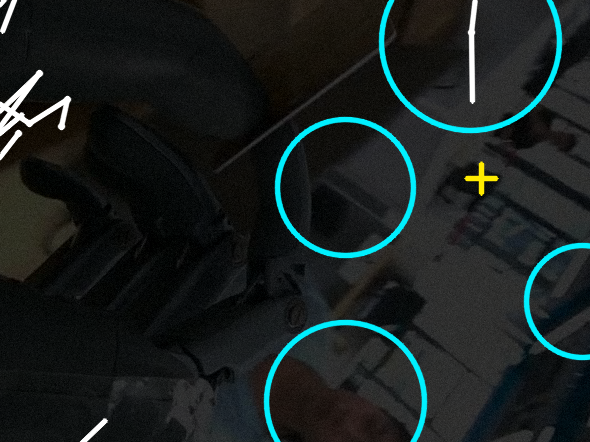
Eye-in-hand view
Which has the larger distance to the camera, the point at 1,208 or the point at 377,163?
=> That's the point at 377,163.
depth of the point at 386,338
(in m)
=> About 2.8m.
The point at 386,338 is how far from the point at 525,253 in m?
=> approx 2.3m
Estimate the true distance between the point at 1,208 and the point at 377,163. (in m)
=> 0.5m
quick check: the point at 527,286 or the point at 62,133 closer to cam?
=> The point at 62,133 is in front.
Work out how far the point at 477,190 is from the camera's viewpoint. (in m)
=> Close to 4.2m.
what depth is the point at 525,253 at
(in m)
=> Its depth is about 4.5m.
